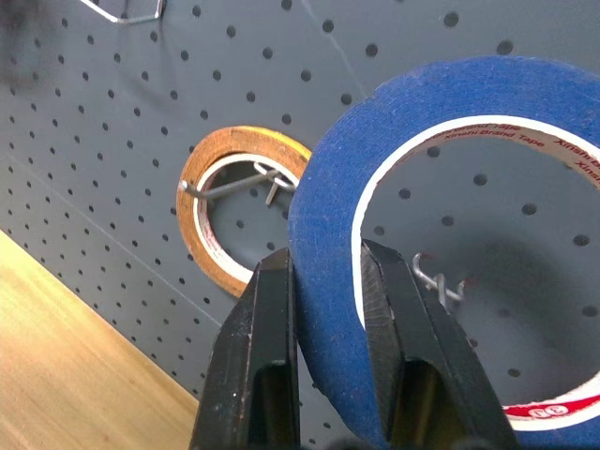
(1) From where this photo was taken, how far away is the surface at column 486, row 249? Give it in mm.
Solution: 165 millimetres.
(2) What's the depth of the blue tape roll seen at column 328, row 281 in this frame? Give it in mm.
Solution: It's roughly 88 millimetres from the lens.
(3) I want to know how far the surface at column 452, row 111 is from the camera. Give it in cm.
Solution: The surface at column 452, row 111 sits about 9.5 centimetres away.
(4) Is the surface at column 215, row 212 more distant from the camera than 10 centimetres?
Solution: Yes
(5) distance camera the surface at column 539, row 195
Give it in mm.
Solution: About 149 millimetres.
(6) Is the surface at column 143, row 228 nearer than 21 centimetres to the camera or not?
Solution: No
